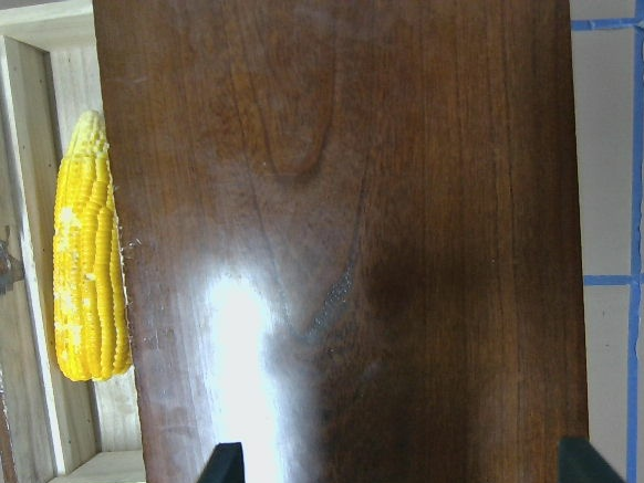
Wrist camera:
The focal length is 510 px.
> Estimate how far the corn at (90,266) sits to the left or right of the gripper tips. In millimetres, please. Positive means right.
-194
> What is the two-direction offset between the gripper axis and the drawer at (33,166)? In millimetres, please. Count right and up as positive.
(-246, 106)
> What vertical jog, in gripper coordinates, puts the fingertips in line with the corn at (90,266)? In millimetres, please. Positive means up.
36
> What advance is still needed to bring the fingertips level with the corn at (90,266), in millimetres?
190
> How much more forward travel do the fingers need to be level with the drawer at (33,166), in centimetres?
21.8
